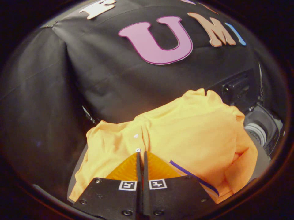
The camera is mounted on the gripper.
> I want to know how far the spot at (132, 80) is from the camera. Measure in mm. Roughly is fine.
443 mm
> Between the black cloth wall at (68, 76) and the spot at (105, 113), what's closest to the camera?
the black cloth wall at (68, 76)
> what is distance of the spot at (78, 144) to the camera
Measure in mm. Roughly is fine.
311 mm
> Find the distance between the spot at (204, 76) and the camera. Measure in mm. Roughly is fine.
438 mm
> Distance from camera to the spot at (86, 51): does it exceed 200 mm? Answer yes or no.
yes
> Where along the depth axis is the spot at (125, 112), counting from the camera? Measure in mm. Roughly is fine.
515 mm
